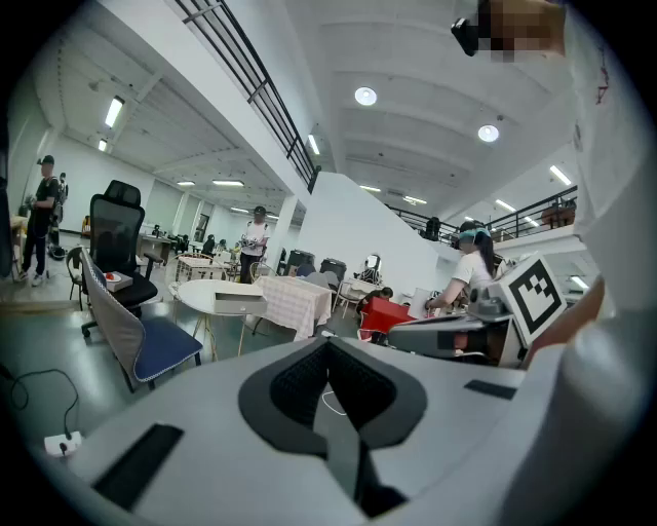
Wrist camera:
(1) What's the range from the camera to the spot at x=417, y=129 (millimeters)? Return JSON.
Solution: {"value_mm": 3713}
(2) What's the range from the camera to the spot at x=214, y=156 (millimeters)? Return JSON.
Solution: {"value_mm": 2470}
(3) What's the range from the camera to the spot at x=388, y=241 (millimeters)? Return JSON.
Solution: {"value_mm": 4029}
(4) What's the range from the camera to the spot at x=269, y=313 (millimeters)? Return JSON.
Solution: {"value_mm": 1436}
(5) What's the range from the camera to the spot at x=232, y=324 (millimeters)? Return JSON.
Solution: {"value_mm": 1606}
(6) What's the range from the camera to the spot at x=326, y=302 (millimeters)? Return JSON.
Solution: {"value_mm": 1833}
